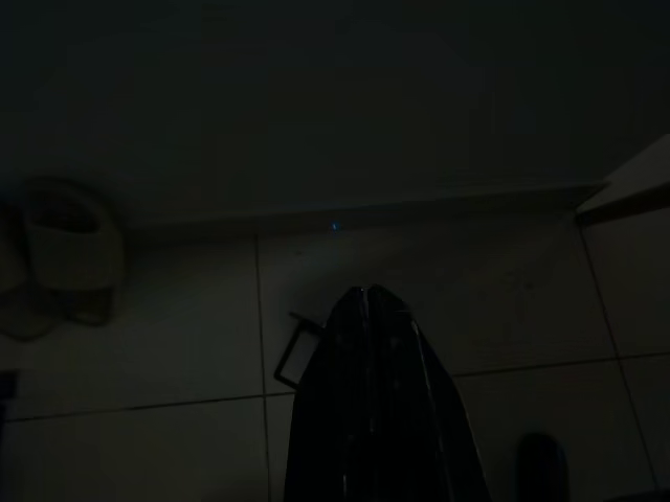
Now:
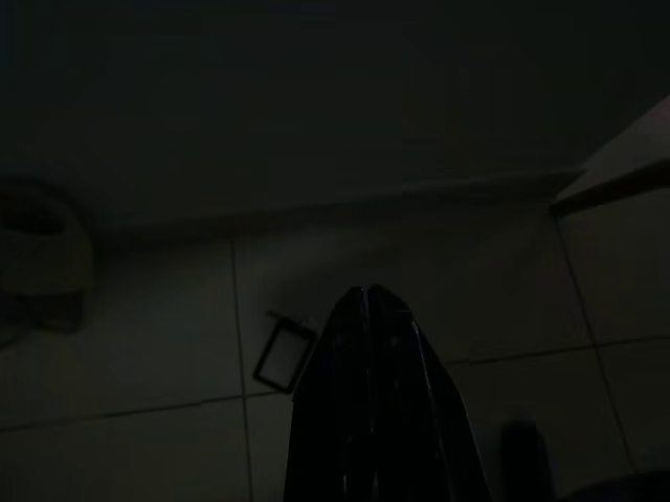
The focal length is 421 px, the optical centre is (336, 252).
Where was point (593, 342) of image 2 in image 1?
[615, 355]
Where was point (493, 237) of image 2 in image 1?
[516, 246]
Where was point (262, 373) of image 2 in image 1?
[282, 373]
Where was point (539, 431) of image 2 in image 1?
[558, 442]
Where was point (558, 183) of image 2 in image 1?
[584, 193]
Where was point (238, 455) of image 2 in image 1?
[257, 452]
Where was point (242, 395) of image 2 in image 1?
[262, 394]
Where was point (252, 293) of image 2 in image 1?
[275, 294]
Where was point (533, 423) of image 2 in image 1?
[551, 433]
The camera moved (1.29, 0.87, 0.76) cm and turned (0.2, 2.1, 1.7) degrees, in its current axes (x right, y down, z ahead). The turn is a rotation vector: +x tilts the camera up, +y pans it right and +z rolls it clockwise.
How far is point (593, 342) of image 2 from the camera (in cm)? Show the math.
Same point in image 1: (615, 355)
Lens distortion: small
With the camera's turn undone = (615, 355) rotated by (-0.2, -2.1, -1.7) degrees = (596, 346)
Shift in y = 346 - 342 = 4 px, too small to triangulate
Estimated depth ≈ 72.3 cm
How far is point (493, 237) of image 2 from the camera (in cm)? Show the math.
Same point in image 1: (516, 246)
Lens distortion: small
With the camera's turn undone = (516, 246) rotated by (-0.2, -2.1, -1.7) degrees = (498, 243)
Shift in y = 243 - 237 = 6 px, too small to triangulate
Estimated depth ≈ 77.8 cm
